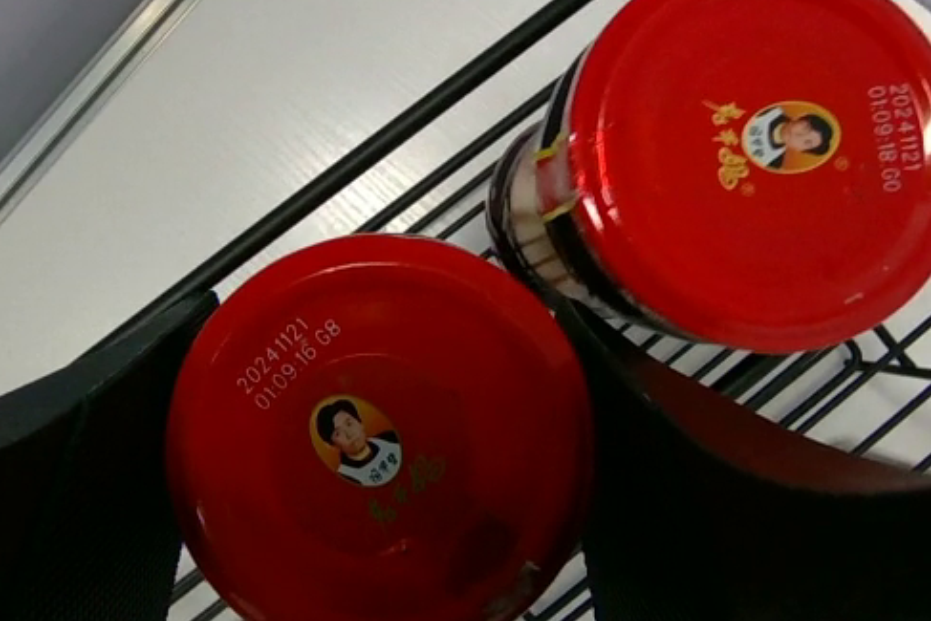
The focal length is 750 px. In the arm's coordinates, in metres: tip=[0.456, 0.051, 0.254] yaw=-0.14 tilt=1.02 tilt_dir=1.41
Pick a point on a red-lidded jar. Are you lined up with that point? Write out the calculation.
Red-lidded jar: at (381, 455)
Spot straight below the gripper: (386, 309)
Error right in the image ≈ 0.000 m
Error up in the image ≈ -0.021 m
Image right, in the arm's axes = (cos(yaw), sin(yaw)) = (cos(-0.14), sin(-0.14)) = (0.990, -0.140)
Image up, in the arm's axes = (-sin(yaw), cos(yaw)) = (0.140, 0.990)
Move = error right × image right + error up × image up = 0.000 × (0.990, -0.140) + (-0.021) × (0.140, 0.990) = (-0.003, -0.021) m
Goal = tip + move = (0.456, 0.051) + (-0.003, -0.021) = (0.453, 0.030) m
Distance to move = √((-0.003)² + (-0.021)²) = 0.021 m
Lined up (within 0.02 m)? 0.021 ≥ 0.02, so no
